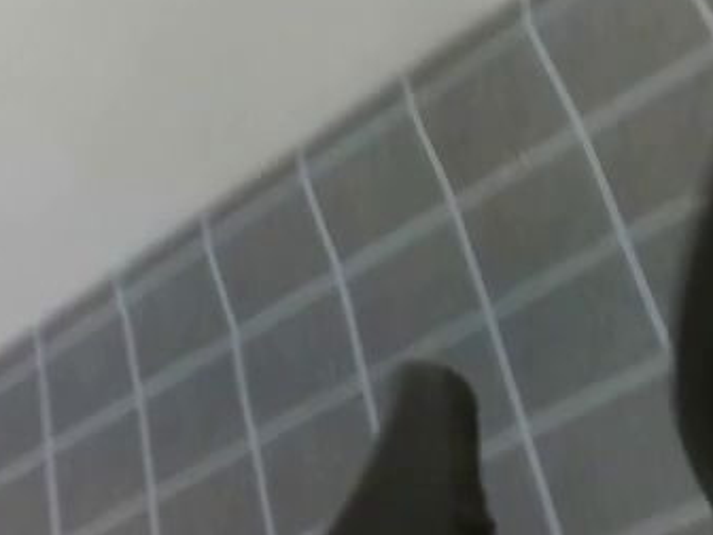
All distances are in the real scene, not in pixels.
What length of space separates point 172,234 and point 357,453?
13.1cm

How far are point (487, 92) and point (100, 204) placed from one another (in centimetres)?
15.2

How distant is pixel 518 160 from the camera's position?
1.328 ft

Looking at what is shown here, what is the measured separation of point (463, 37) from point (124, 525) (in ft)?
0.686

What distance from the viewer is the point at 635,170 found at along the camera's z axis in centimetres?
37.9

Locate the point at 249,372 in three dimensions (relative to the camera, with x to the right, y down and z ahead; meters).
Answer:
(-0.037, 0.036, 0.447)

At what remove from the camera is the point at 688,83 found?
0.377 metres

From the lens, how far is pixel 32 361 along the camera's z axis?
1.717 feet

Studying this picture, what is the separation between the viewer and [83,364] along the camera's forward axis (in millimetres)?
503

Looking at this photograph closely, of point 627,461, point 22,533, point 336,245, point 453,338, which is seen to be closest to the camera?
point 627,461

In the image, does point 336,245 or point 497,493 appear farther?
point 336,245

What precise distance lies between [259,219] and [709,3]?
6.88 inches

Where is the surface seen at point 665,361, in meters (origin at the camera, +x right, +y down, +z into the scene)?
(0.084, 0.026, 0.356)

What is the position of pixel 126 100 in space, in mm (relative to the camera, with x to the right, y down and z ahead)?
(-78, -56, 431)

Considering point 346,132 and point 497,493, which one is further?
point 346,132

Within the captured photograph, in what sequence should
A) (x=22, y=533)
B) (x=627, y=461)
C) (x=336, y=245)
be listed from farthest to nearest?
(x=22, y=533) → (x=336, y=245) → (x=627, y=461)

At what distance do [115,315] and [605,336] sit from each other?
210 millimetres

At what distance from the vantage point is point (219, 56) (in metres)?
0.422

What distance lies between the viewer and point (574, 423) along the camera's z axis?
14.46 inches

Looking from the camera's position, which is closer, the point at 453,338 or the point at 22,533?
the point at 453,338

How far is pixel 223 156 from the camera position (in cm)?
46.3

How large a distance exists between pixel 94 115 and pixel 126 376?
10.6 centimetres

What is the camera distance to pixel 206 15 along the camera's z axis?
406 mm
